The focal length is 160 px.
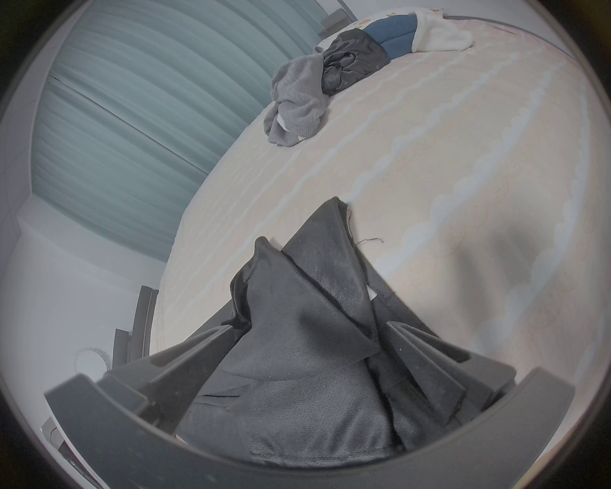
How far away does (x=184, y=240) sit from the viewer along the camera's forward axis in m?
0.69

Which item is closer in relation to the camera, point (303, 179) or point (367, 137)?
point (367, 137)

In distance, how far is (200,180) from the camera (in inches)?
53.77

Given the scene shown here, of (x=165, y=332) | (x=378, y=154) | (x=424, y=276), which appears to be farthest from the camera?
(x=165, y=332)

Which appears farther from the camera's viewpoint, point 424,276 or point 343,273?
point 343,273

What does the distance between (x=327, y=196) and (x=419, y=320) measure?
0.14 metres

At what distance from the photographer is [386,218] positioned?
0.12m

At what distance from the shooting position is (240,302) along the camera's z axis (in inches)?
6.88

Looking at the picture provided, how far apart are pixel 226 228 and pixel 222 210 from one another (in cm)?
10.8

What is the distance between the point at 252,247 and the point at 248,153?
408 millimetres

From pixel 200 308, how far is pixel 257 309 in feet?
0.69

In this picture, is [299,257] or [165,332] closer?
[299,257]

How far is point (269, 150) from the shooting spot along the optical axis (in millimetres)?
355

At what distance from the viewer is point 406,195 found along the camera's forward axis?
11.7 centimetres

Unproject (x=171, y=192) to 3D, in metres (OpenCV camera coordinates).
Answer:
(-1.345, -0.525, 1.340)

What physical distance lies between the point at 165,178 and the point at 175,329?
1555 millimetres

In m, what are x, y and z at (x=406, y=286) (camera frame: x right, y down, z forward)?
(0.067, 0.027, 0.097)

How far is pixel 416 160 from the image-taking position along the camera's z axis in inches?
4.71

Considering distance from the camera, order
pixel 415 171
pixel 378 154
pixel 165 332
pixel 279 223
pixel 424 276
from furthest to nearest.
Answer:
pixel 165 332 → pixel 279 223 → pixel 378 154 → pixel 415 171 → pixel 424 276

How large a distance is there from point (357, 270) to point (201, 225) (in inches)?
22.12

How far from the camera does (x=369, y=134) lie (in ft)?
0.55

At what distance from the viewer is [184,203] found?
147.6 cm

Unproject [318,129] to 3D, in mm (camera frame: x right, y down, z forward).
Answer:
(23, -200, 252)
